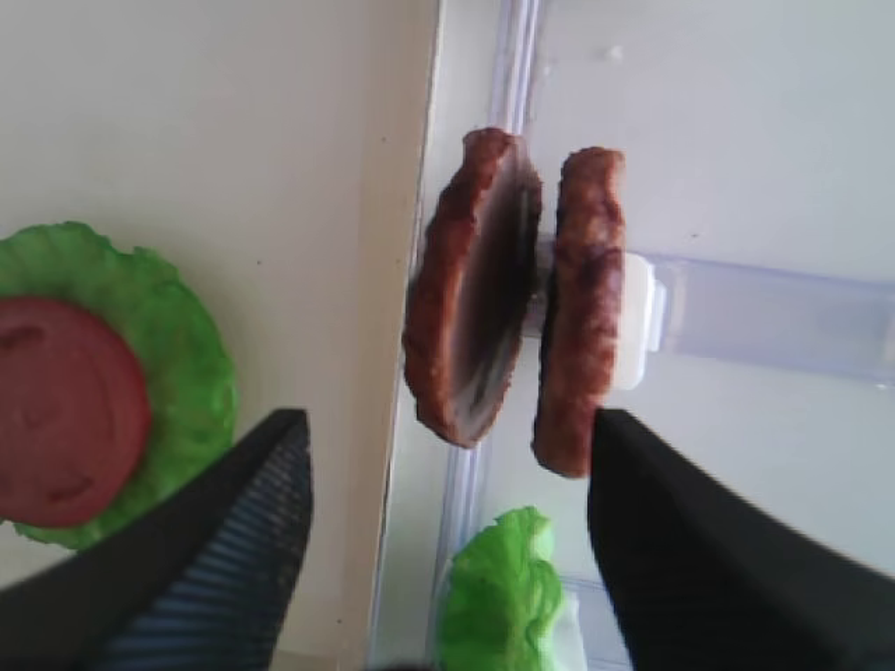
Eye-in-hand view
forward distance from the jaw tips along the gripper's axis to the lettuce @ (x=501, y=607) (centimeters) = 8.9
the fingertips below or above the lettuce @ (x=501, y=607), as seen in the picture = above
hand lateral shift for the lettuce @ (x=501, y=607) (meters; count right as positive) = 0.019
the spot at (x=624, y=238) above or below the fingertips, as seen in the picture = above
